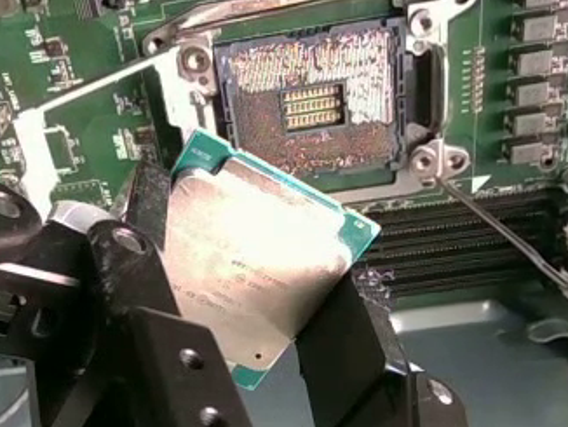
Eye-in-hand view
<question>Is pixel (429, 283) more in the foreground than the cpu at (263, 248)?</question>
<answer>no</answer>
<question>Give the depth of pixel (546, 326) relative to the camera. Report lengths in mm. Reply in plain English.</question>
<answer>The depth of pixel (546, 326) is 267 mm.</answer>
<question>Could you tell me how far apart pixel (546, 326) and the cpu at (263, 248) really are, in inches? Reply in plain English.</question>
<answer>Straight-line distance, pixel (546, 326) to the cpu at (263, 248): 6.5 in.</answer>
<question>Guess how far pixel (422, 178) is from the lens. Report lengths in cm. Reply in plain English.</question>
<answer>Relative to the camera, pixel (422, 178) sits at a depth of 25.0 cm.</answer>
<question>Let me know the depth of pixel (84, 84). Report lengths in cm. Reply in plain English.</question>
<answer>Relative to the camera, pixel (84, 84) sits at a depth of 22.4 cm.</answer>
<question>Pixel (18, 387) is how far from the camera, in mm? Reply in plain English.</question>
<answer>In camera coordinates, pixel (18, 387) has a depth of 264 mm.</answer>
